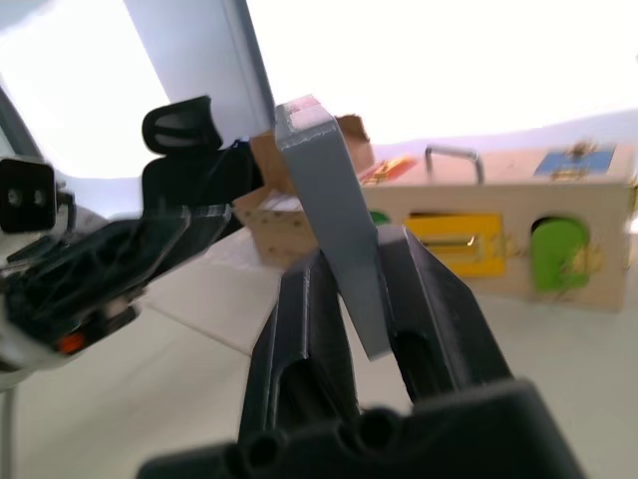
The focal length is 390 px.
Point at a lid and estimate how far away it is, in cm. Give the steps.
Pixel: (334, 221)
Edge pixels: (316, 236), (369, 214)
Span in the image = √((369 − 316)² + (236 − 214)²) = 57 px
True span ≈ 1.4 cm
Depth = focal length × true span / span in the image = 390 × 1.4 / 57 = 9.6 cm
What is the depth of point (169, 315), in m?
0.500
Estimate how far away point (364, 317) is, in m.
0.103
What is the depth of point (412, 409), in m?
0.056
